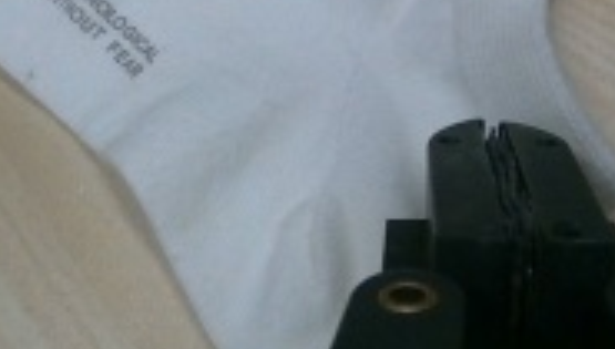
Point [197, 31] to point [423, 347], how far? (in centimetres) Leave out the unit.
8.8
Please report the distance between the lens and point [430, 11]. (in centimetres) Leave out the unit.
12.5
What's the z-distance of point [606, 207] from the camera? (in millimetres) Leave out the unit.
106
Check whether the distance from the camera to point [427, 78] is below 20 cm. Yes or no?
Yes
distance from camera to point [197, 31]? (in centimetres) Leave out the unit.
13.5
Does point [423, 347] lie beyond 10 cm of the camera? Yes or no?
No
